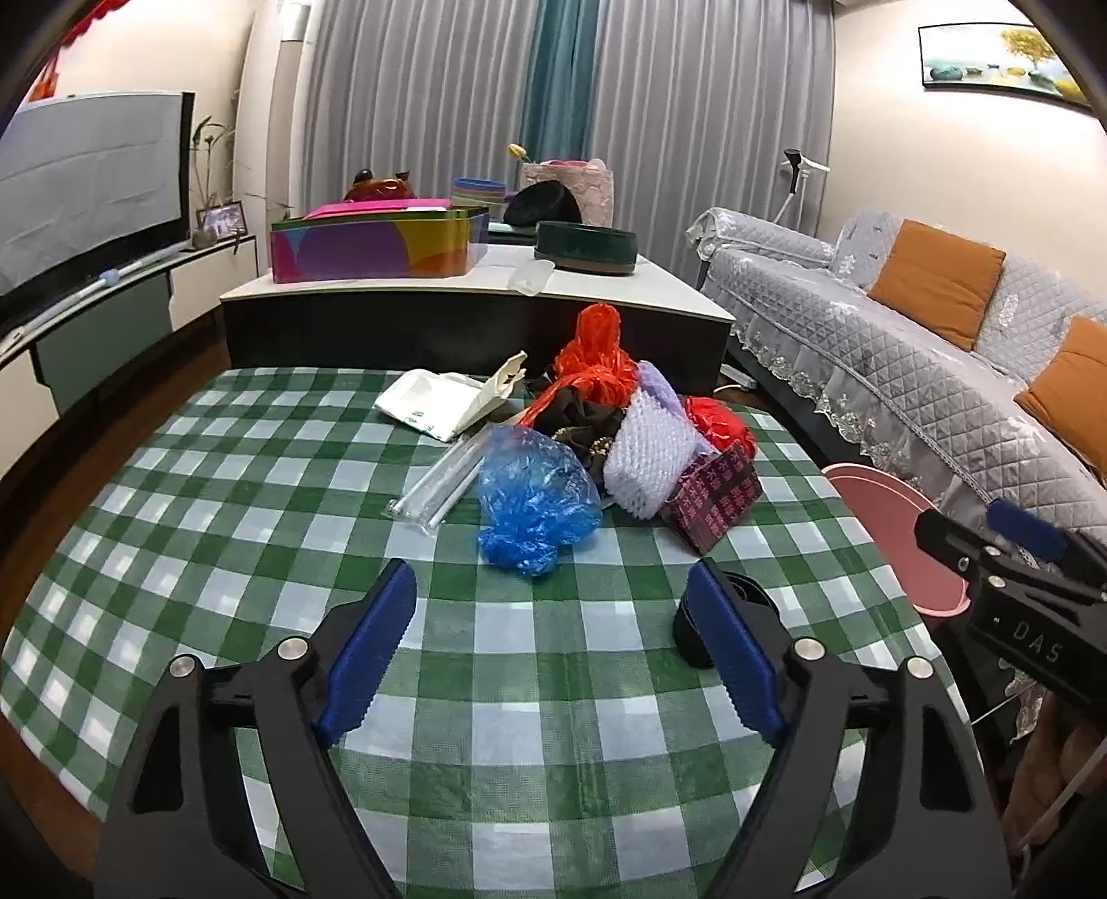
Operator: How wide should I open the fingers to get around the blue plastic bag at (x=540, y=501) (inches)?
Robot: My estimate is 3.1 inches.
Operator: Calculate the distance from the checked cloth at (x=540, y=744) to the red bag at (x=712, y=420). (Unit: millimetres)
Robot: My estimate is 286 millimetres.
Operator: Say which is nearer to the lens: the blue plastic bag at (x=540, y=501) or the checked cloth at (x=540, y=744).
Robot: I'd say the checked cloth.
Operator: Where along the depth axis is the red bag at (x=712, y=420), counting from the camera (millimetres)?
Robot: Close to 349 millimetres.
